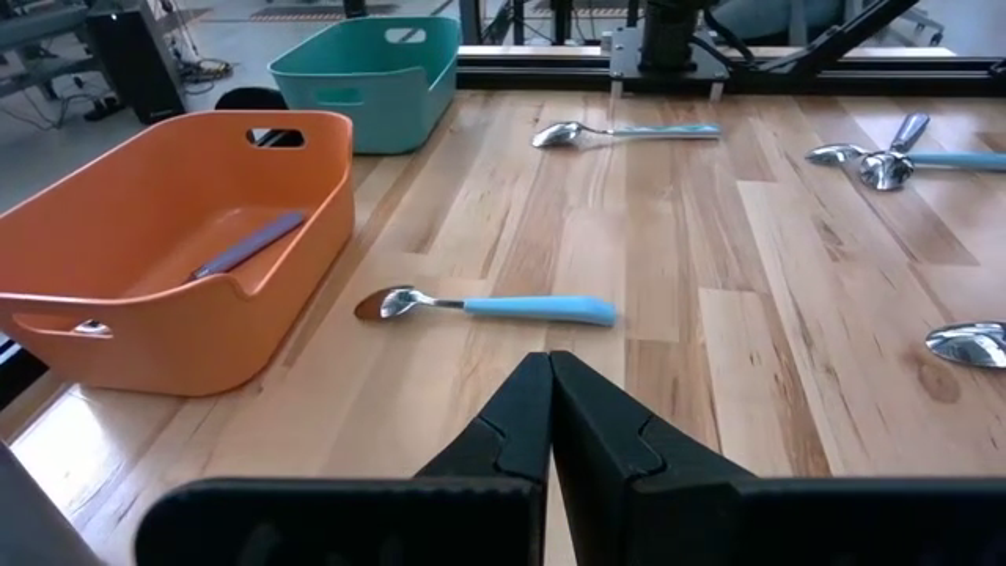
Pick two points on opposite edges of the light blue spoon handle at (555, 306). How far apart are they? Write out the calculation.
Physical size ≈ 8.6 cm
Opposite edges: (466, 299), (614, 312)
Size in pixels = √((614 - 466)² + (312 - 299)²) = 149 px
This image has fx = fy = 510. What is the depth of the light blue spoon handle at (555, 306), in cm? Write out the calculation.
Depth = focal length × physical size / size in pixels = 510 × 8.6 / 149 = 29.4 cm
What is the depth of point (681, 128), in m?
0.48
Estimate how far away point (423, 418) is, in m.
0.25
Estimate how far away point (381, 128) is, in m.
0.46
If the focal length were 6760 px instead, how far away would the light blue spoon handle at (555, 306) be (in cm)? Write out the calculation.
Depth = focal length × physical size / size in pixels = 6760 × 8.6 / 149 = 390.2 cm
